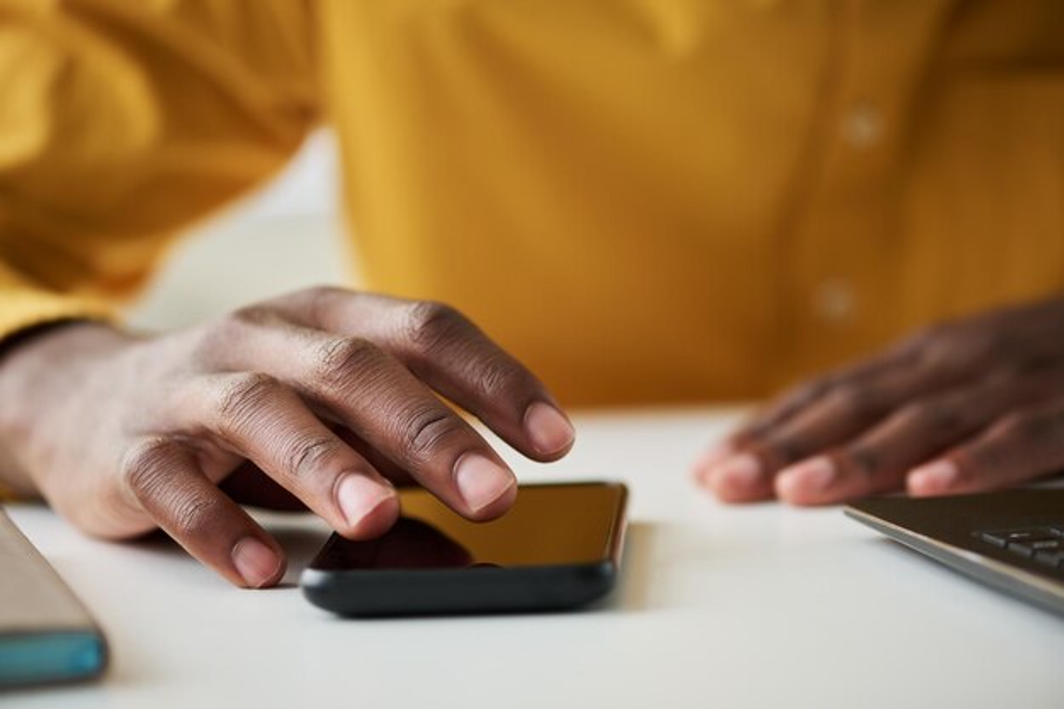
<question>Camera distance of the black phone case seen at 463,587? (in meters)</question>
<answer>Around 0.456 m.</answer>
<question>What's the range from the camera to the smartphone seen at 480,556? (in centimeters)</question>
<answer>Around 47.1 cm.</answer>
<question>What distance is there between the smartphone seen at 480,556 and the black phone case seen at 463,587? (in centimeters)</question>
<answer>Around 1.7 cm.</answer>
